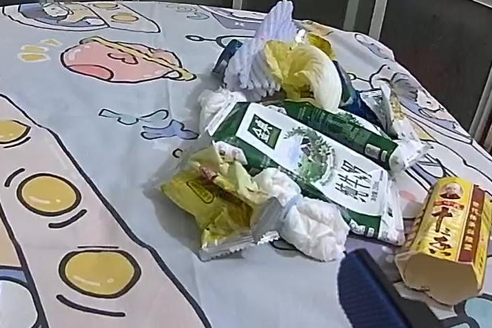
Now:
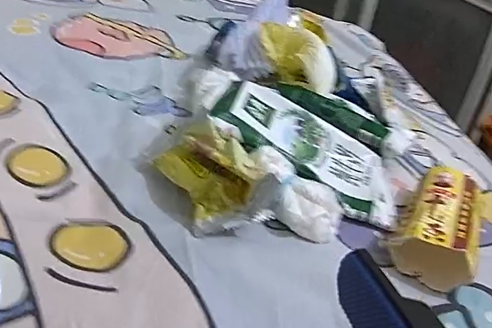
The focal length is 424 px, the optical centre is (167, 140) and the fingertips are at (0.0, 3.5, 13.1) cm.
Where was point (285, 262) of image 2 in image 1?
[290, 282]
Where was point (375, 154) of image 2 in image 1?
[383, 168]
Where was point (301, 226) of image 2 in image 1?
[307, 245]
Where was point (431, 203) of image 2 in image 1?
[438, 216]
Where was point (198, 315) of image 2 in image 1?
out of view
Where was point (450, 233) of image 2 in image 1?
[456, 246]
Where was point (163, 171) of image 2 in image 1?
[170, 196]
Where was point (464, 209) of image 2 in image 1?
[472, 220]
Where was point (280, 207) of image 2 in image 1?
[286, 228]
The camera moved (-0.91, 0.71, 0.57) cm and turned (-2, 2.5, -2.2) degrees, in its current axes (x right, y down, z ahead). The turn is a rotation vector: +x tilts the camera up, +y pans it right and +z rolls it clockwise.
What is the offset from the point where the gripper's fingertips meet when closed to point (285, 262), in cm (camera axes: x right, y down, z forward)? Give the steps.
Match in image 1: (290, 282)
Lens distortion: too large to triangulate
Depth ≈ 24.1 cm
Right of the camera ≈ 7.1 cm
Down from the camera ≈ 7.4 cm
From the fingertips = (right, down, depth) - fingertips = (7.1, 7.4, 24.1) - (0.0, 3.5, 13.1) = (7.1, 3.9, 11.0) cm
Between the fingers? no
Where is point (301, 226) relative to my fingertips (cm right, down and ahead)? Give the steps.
Match in image 1: (307, 245)
Lens distortion: too large to triangulate
Depth ≈ 25.9 cm
Right of the camera ≈ 8.6 cm
Down from the camera ≈ 5.5 cm
From the fingertips = (right, down, depth) - fingertips = (8.6, 5.5, 25.9) - (0.0, 3.5, 13.1) = (8.6, 2.0, 12.8) cm
Between the fingers? no
